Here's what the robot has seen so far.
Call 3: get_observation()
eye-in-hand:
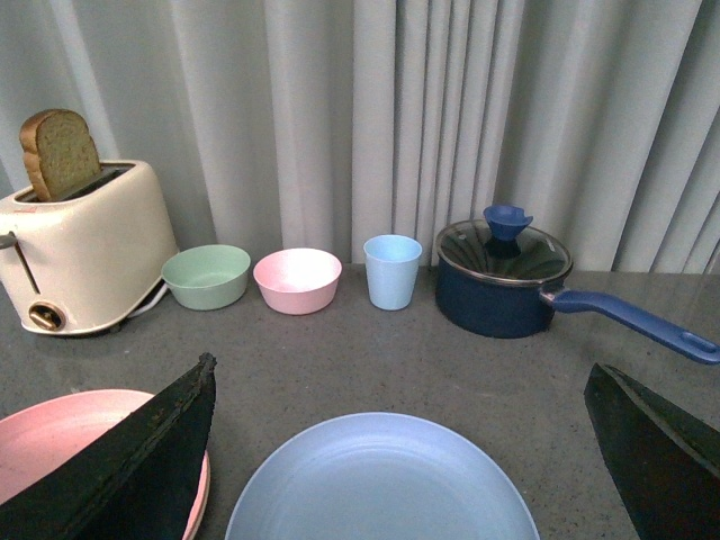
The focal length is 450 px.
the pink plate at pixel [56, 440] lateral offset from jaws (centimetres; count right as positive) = -28.0
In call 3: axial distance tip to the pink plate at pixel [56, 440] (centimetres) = 19.2
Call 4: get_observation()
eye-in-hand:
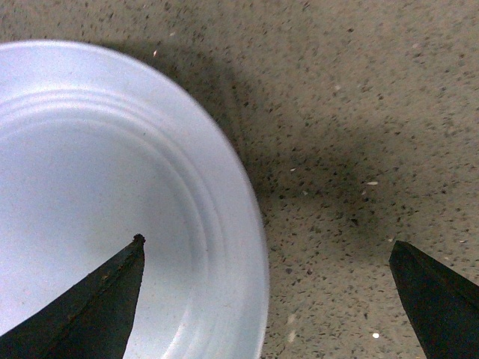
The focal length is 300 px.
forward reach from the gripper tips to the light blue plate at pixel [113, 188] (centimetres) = 5.2
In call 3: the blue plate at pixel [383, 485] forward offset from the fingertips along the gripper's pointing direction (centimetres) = 16.0
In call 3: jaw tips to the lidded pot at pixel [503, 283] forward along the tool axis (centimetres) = 35.4
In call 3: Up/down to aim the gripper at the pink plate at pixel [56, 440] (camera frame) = down
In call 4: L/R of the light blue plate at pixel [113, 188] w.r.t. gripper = left
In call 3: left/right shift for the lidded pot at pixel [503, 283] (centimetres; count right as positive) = 15.1
